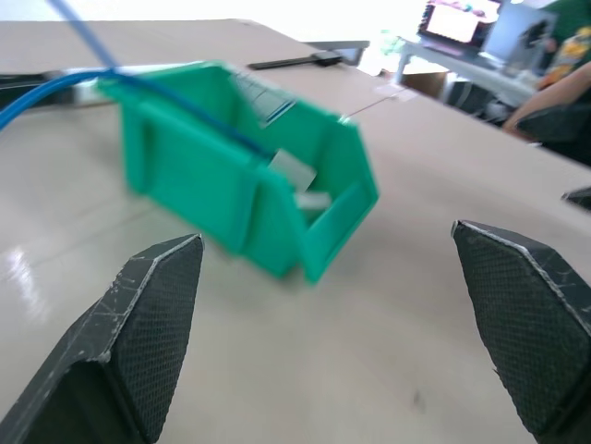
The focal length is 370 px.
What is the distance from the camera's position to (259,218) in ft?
0.729

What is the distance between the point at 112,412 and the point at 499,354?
0.257 ft

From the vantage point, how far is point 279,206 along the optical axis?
8.15 inches

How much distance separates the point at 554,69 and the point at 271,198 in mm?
1246

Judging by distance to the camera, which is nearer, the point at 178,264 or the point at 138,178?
the point at 178,264

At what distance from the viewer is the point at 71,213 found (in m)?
0.240

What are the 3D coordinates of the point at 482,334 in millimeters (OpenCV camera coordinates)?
(45, 27, 87)

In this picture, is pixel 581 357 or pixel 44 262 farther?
pixel 44 262

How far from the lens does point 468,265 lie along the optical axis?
0.093 meters

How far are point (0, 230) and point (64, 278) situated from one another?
0.057m

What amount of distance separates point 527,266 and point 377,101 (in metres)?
0.593

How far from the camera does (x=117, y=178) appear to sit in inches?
10.91

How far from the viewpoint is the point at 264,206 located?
215 millimetres

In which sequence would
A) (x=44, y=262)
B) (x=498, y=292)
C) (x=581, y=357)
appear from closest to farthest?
(x=581, y=357), (x=498, y=292), (x=44, y=262)

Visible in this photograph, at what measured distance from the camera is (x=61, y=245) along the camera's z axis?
8.60 inches

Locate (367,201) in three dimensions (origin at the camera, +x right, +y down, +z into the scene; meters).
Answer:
(0.056, -0.017, 0.284)

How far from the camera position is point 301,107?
0.293 metres

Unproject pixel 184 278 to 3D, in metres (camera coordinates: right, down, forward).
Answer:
(-0.026, 0.013, 0.086)

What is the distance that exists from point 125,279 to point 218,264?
165 millimetres

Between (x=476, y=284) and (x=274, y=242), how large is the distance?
0.149 meters

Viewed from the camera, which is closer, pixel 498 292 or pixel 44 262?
pixel 498 292

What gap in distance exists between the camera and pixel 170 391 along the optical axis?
7.6 centimetres

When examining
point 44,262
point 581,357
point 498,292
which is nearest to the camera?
point 581,357
